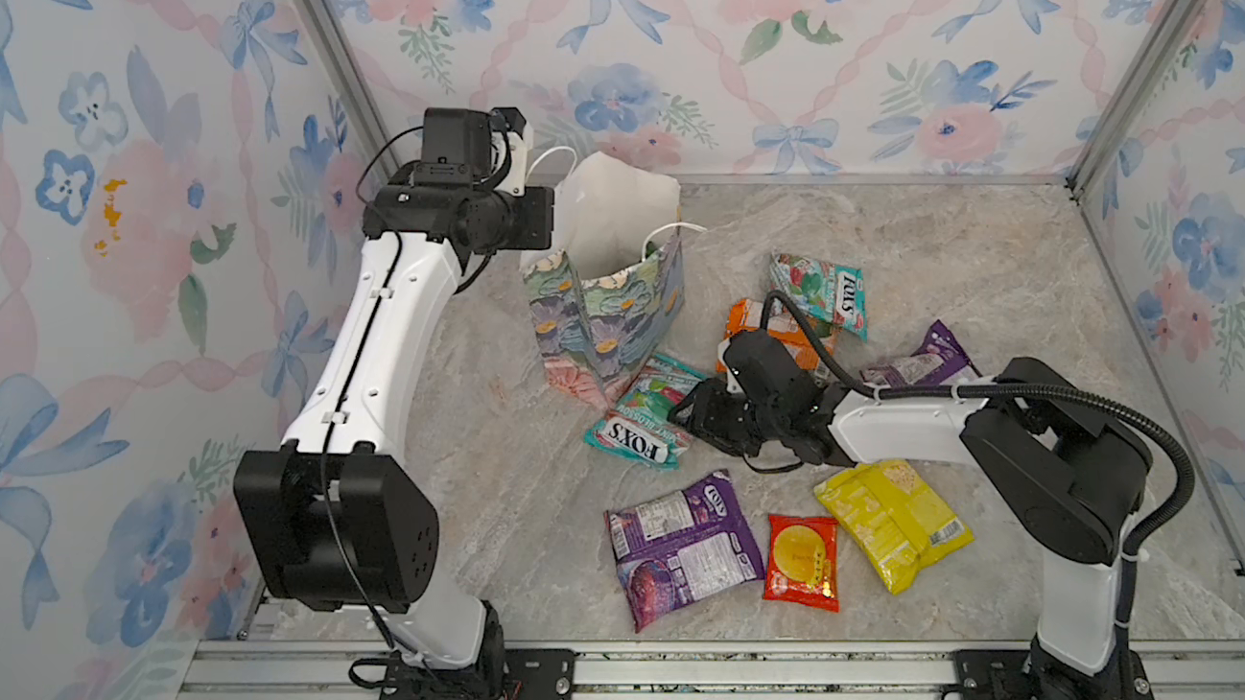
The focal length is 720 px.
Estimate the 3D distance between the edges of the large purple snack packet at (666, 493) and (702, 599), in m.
0.122
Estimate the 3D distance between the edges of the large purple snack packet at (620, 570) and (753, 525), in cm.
16.4
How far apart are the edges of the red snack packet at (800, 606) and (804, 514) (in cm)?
9.9
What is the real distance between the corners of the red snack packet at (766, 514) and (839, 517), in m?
0.086
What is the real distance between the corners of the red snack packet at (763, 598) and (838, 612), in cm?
8.5
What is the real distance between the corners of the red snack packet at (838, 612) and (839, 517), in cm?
10.2
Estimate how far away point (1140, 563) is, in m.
0.546
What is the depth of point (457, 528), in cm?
86.4
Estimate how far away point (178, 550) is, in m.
0.742
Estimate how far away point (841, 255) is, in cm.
113.3
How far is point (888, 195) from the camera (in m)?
1.217
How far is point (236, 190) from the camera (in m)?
0.855
